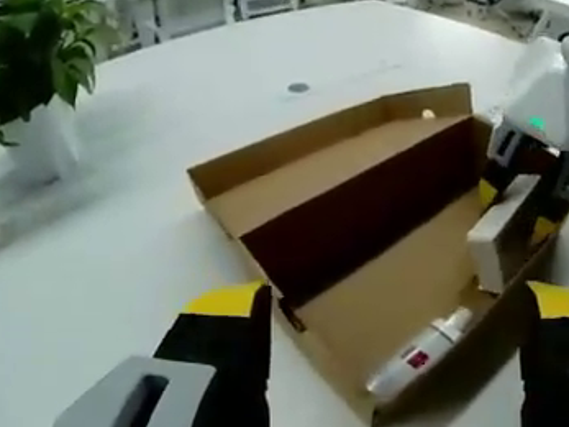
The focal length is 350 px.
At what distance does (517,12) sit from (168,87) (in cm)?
456.2

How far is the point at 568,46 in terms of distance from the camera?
0.427 feet

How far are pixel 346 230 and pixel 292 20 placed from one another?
35.48 inches

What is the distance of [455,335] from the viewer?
235mm

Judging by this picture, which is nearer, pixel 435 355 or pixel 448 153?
pixel 435 355

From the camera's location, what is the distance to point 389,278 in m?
0.312

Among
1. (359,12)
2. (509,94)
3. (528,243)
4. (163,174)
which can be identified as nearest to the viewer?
(509,94)

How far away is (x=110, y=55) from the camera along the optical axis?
280.9 centimetres

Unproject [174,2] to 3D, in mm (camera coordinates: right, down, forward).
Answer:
(-750, -1180, 1758)

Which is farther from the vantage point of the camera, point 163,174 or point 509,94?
point 163,174

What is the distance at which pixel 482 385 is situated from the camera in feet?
0.735

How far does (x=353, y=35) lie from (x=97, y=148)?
0.692 meters

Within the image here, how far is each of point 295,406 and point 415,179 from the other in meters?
0.249

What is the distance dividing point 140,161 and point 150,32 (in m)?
1.884

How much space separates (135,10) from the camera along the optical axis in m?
2.195

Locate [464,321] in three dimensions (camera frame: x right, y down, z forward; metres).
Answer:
(0.135, 0.092, 0.244)

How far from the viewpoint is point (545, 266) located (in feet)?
0.921

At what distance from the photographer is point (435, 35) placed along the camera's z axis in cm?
79.5

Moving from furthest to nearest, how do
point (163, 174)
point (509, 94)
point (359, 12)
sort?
point (359, 12) → point (163, 174) → point (509, 94)

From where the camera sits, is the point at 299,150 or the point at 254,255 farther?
the point at 299,150

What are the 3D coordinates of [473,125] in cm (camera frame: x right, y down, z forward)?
(21.0, -9.5, 34.0)

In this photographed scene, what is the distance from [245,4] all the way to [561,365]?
3.030 m

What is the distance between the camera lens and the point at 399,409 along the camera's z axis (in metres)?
0.230
